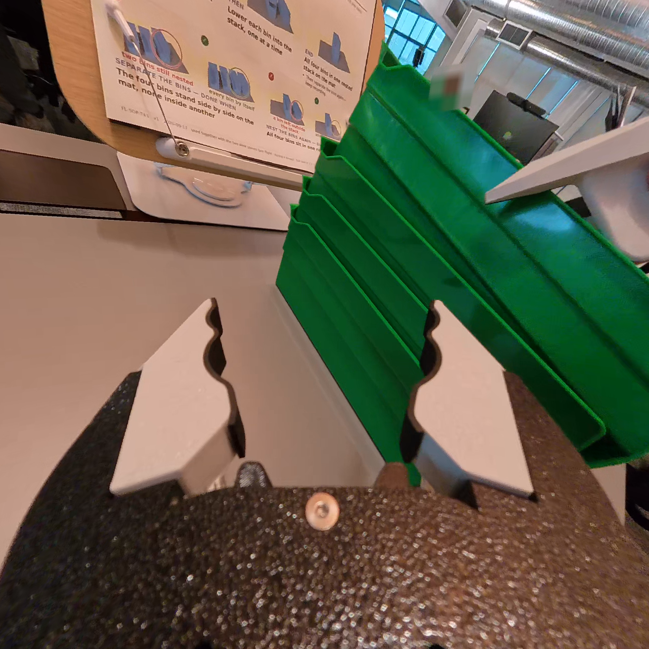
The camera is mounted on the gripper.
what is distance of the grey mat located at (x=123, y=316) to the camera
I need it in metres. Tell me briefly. The camera sees the grey mat located at (x=123, y=316) at a depth of 0.234 m.
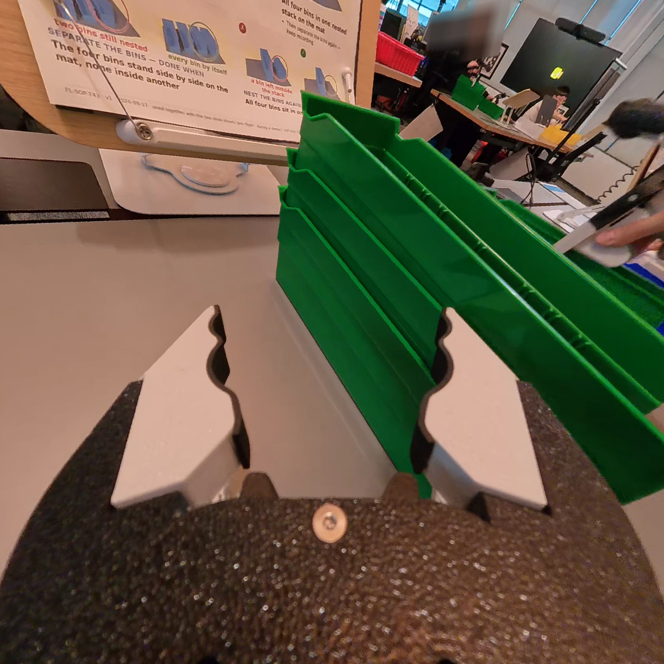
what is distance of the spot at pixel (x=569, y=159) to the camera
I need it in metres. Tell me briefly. The camera sees the spot at pixel (x=569, y=159) at a depth of 3.630 m.
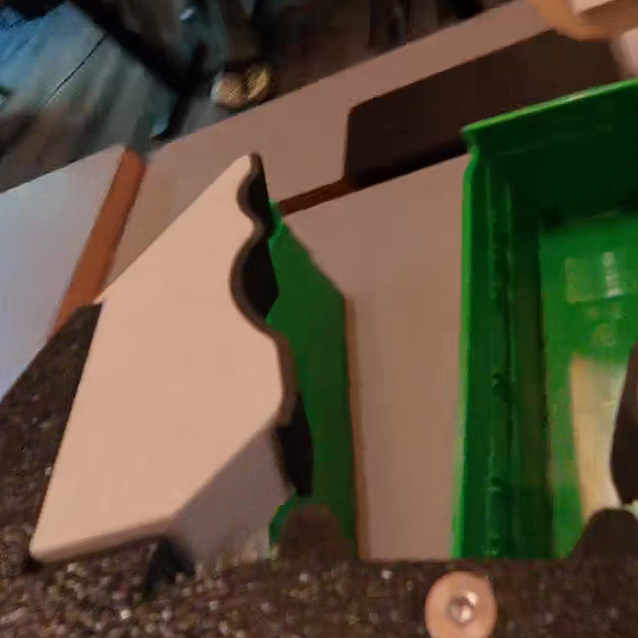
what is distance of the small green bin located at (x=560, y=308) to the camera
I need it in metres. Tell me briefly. The camera sees the small green bin located at (x=560, y=308) at a depth of 0.342 m.
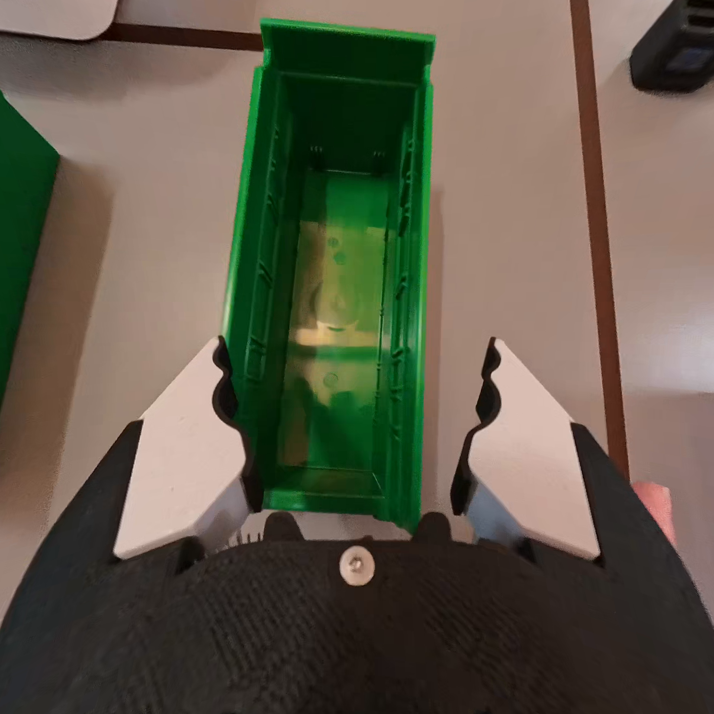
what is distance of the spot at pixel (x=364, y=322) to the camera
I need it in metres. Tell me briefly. The camera sees the spot at pixel (x=364, y=322) at a depth of 0.259 m.
